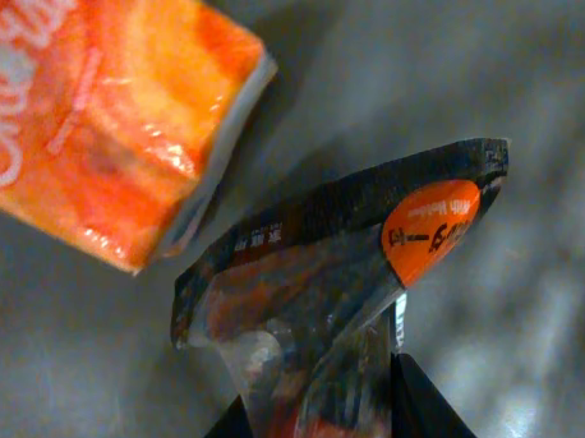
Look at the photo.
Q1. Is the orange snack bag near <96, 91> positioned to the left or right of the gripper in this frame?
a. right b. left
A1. b

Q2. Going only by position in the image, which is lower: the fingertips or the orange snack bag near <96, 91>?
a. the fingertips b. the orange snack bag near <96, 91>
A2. a

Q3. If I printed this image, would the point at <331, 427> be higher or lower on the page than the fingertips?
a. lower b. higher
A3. a

